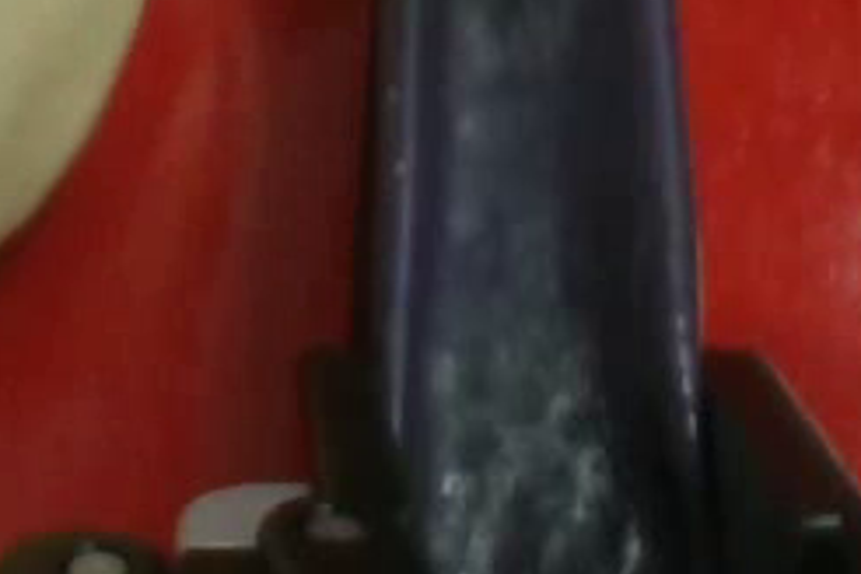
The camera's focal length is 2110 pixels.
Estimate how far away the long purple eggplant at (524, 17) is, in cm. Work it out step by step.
True size: about 2.7 cm
Endpoints: (381, 23), (678, 12)
Size in pixels = sqrt((678 - 381)^2 + (23 - 12)^2) = 297 px
Depth = focal length * true size / size in pixels = 2110 * 2.7 / 297 = 19.2 cm
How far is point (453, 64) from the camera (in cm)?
18.8
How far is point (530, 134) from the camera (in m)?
0.185
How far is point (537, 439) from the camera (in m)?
0.173
